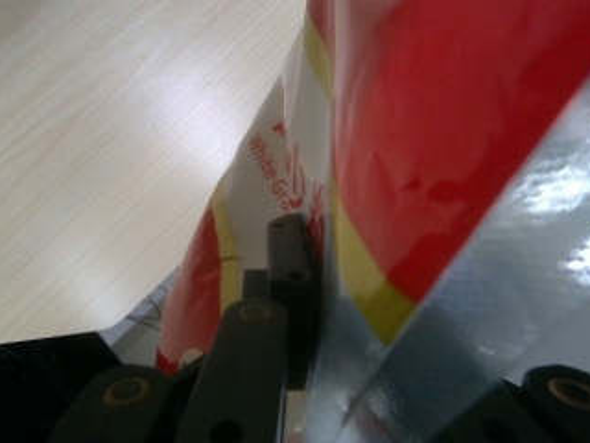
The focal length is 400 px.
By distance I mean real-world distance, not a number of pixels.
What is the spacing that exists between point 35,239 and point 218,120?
0.178 meters

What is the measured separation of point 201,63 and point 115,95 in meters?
0.069

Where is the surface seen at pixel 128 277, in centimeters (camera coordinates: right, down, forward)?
(-20.4, 6.9, 47.7)

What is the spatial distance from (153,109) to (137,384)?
0.260 m

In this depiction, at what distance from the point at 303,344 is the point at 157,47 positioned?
22.3 cm

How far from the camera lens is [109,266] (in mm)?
418

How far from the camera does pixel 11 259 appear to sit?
28.9cm

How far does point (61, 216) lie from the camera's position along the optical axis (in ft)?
0.967

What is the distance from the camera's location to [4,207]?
24.5 cm

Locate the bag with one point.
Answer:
(469, 119)

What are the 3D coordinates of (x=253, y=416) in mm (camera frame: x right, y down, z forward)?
(-5, 25, 51)

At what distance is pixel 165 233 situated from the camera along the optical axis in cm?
45.8

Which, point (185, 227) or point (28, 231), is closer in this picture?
point (28, 231)

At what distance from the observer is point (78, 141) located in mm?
250

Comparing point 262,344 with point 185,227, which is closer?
point 262,344

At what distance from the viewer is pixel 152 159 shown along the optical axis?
32.7 centimetres

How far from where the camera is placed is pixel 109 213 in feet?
1.116
